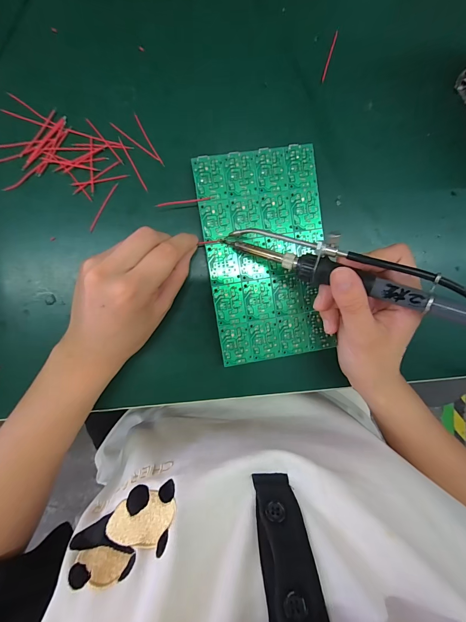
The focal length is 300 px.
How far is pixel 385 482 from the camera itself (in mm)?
187

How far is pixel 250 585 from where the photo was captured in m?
0.145

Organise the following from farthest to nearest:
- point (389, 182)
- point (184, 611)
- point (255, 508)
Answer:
1. point (389, 182)
2. point (255, 508)
3. point (184, 611)

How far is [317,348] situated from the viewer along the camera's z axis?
26.6cm

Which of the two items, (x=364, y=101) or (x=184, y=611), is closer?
(x=184, y=611)

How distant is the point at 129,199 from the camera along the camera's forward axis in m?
0.253

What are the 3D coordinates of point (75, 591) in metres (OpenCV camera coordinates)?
(-0.081, 0.144, 0.154)

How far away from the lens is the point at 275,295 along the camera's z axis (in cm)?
25.9

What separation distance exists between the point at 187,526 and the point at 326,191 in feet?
0.888

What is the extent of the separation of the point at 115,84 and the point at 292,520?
33.6 centimetres

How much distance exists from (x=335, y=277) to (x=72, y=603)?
9.06 inches

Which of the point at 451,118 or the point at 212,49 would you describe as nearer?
the point at 212,49

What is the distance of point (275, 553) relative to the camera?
14.9 centimetres

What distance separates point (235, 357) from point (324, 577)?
150 millimetres

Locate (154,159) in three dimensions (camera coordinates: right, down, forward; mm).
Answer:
(-66, -128, 252)

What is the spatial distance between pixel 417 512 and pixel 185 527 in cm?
13.1

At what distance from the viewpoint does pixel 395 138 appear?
0.270 m

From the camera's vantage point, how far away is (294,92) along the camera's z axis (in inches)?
10.10

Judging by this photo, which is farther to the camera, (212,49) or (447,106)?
(447,106)

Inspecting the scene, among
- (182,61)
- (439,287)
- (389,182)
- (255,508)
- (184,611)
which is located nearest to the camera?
(184,611)

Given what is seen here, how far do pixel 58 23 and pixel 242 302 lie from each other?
26.6 centimetres

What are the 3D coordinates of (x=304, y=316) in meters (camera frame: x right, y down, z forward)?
(0.063, 0.005, 0.263)

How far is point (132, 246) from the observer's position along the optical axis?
0.201 m
